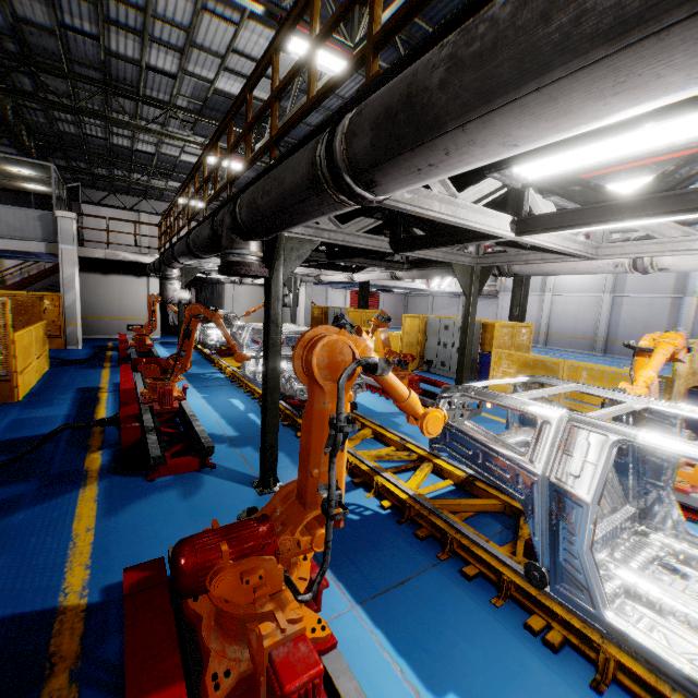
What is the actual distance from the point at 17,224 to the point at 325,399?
57.2ft

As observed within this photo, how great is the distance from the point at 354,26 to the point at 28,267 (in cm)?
2521

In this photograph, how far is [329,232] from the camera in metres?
4.79

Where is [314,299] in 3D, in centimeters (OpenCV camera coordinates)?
(-330, -477, 3353)

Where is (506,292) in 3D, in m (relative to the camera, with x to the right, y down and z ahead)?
(13.28, -4.73, 29.41)

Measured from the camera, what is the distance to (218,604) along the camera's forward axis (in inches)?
82.2

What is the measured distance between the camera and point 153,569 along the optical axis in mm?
2504

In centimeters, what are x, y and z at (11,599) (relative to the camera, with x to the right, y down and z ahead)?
(-280, 208, 289)

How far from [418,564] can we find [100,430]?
6033mm

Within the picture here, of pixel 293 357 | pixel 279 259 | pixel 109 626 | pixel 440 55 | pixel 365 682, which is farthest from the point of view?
pixel 279 259

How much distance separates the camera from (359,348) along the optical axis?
2.32 m

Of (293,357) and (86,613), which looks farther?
(86,613)

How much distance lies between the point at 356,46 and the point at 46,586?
404 inches

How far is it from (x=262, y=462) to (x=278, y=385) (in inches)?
43.0

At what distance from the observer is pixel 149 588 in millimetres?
2357

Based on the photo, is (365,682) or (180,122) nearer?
(365,682)

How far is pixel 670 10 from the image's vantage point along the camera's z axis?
81 cm

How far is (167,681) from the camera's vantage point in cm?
180

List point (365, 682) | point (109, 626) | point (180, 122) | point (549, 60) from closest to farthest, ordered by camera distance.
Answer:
point (549, 60) < point (365, 682) < point (109, 626) < point (180, 122)

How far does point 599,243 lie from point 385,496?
179 inches

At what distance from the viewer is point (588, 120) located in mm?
1117

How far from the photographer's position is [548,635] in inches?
109

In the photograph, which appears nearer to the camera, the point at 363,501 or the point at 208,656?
the point at 208,656
